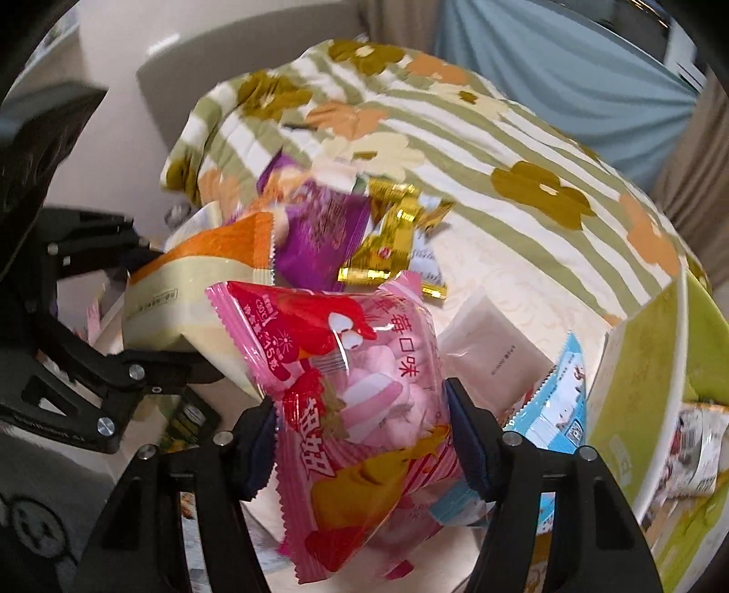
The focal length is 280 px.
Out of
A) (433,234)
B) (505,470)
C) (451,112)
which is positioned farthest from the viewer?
(451,112)

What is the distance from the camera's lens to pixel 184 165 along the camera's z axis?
0.60 metres

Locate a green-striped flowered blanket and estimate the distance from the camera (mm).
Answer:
[456, 137], 638 mm

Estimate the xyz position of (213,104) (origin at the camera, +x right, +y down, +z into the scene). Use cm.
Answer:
(-44.3, -60.0, 55.2)

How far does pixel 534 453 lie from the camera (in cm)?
6.2

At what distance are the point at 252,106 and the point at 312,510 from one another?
3.232 feet

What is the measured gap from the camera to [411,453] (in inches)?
3.09

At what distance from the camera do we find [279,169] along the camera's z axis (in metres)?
0.23

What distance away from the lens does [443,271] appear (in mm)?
247

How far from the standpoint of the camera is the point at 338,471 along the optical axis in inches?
2.88

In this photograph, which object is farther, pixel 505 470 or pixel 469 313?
pixel 469 313

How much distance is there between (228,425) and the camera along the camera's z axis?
190mm

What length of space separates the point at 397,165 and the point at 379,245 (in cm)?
48.6

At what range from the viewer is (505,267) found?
250mm

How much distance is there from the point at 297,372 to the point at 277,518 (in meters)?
0.16

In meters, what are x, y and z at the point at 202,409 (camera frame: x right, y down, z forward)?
(-0.137, 0.082, 0.194)

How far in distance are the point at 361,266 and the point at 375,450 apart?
6.51 inches

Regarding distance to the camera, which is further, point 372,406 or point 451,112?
point 451,112

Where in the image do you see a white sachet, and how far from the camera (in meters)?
(492, 347), 0.180 meters

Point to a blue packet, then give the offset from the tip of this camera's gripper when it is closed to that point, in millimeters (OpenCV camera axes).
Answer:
[556,402], offset (91, 8, -21)
